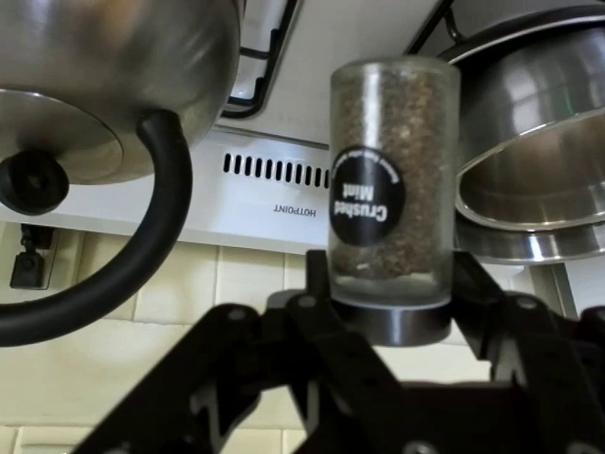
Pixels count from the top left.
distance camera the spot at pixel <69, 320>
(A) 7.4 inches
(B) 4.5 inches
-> (A) 7.4 inches
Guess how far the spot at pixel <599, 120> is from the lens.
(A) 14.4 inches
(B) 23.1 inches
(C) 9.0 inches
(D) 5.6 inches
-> (A) 14.4 inches
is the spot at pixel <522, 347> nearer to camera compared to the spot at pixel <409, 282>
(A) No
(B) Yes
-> (B) Yes
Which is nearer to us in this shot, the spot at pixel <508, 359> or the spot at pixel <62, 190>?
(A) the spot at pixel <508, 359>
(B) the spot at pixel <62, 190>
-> (A) the spot at pixel <508, 359>
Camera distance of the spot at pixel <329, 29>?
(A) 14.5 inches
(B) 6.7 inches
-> (A) 14.5 inches
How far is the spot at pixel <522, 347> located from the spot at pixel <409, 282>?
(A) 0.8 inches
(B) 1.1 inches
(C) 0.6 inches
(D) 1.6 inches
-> (D) 1.6 inches
